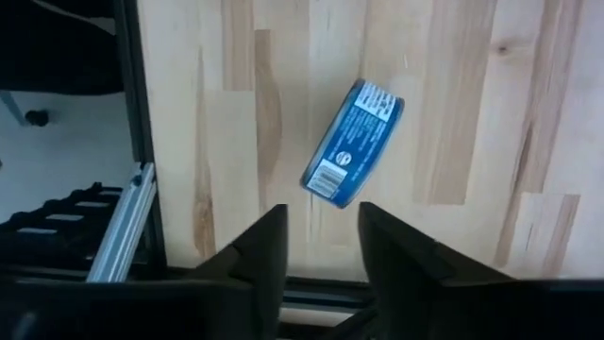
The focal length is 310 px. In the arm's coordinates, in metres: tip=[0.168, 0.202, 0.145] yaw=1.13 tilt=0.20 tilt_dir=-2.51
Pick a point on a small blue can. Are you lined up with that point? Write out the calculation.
Small blue can: at (351, 143)
Going straight down, the gripper lands at: (341, 170)
Gap right in the picture ≈ 0.005 m
Gap up in the picture ≈ 0.016 m
Picture right, in the arm's axes = (cos(yaw), sin(yaw)) = (cos(1.13), sin(1.13)) = (0.427, 0.904)
Picture up, in the arm's axes = (-sin(yaw), cos(yaw)) = (-0.904, 0.427)
Move = gap right · picture right + gap up · picture up = 0.005 · (0.427, 0.904) + 0.016 · (-0.904, 0.427) = (-0.012, 0.011) m
Target = tip + move = (0.168, 0.202) + (-0.012, 0.011) = (0.156, 0.213) m
Distance to move = √((-0.012)² + 0.011²) = 0.016 m
Lined up (within 0.02 m)? 0.016 < 0.02, so yes
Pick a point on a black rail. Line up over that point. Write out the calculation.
Black rail: at (132, 112)
Going straight down, the gripper lands at: (341, 170)
Gap right in the picture ≈ -0.186 m
Gap up in the picture ≈ 0.023 m
Picture right, in the arm's axes = (cos(yaw), sin(yaw)) = (cos(1.13), sin(1.13)) = (0.427, 0.904)
Picture up, in the arm's axes = (-sin(yaw), cos(yaw)) = (-0.904, 0.427)
Move = gap right · picture right + gap up · picture up = -0.186 · (0.427, 0.904) + 0.023 · (-0.904, 0.427) = (-0.100, -0.158) m
Target = tip + move = (0.168, 0.202) + (-0.100, -0.158) = (0.068, 0.044) m
Distance to move = √((-0.100)² + (-0.158)²) = 0.187 m
Lined up before the move (within 0.02 m)? 0.187 ≥ 0.02, so no
